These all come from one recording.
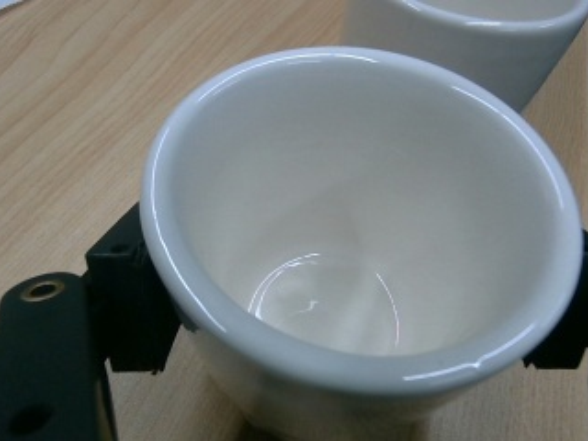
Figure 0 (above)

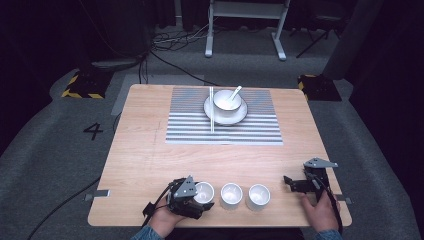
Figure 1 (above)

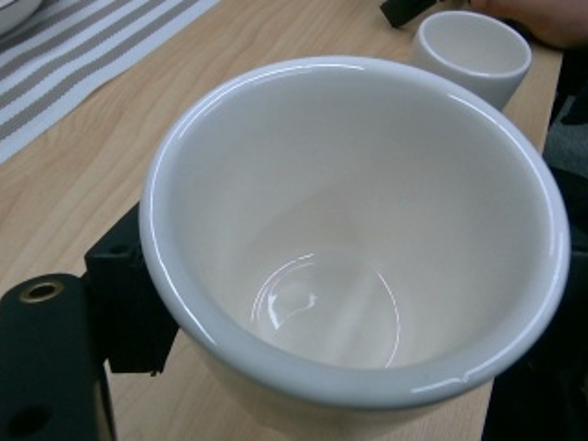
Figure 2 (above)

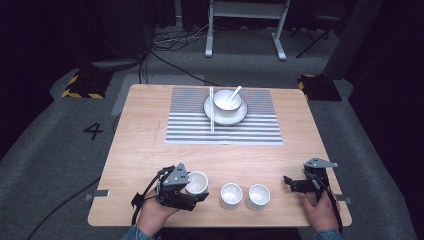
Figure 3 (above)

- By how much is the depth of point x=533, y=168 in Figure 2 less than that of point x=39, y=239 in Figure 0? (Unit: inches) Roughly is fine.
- 2in
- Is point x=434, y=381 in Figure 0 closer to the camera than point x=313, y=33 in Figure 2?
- Yep
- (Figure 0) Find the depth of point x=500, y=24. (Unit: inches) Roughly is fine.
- Roughly 3in
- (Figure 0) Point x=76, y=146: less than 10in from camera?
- Yep
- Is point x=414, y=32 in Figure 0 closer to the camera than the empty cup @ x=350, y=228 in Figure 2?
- Yep
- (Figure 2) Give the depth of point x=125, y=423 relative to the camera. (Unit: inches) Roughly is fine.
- Roughly 6in
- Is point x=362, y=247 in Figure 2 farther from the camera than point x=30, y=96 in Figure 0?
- Nope
